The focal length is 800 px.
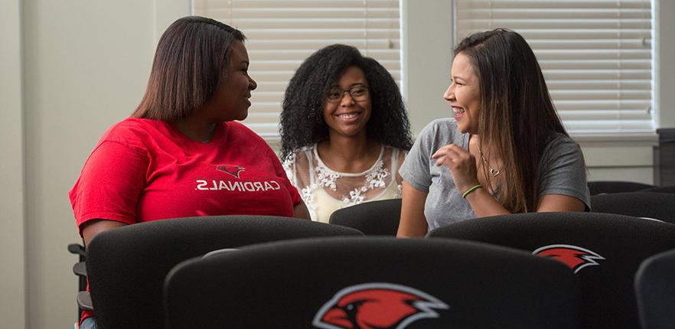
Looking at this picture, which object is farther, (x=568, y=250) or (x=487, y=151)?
(x=487, y=151)

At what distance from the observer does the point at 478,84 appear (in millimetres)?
2408

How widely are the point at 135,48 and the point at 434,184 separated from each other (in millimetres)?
2323

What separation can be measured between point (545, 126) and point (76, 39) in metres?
2.76

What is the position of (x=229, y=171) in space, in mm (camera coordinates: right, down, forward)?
(-306, 21, 2268)

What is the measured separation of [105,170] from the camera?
6.66ft

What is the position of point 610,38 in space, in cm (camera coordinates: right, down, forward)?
(160, -74, 467)

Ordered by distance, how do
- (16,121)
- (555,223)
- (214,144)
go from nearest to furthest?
(555,223) → (214,144) → (16,121)

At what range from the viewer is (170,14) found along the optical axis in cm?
427

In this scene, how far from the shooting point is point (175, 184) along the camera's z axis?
214 centimetres

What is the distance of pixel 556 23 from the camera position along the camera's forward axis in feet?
15.2

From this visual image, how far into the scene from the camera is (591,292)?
4.96 feet

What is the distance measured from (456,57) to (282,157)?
4.90 ft

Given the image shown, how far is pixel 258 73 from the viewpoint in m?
4.43

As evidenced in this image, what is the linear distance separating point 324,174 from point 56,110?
160 centimetres

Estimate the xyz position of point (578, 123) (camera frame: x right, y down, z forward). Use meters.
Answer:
(1.40, -0.24, 4.65)

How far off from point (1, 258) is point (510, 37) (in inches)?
118

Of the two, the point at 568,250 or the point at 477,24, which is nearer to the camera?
the point at 568,250

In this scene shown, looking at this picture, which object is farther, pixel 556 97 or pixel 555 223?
pixel 556 97

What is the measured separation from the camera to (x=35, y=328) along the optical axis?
4.27m

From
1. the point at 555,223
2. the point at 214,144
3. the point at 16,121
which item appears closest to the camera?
the point at 555,223

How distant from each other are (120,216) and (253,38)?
255 centimetres

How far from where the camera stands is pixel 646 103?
15.5ft
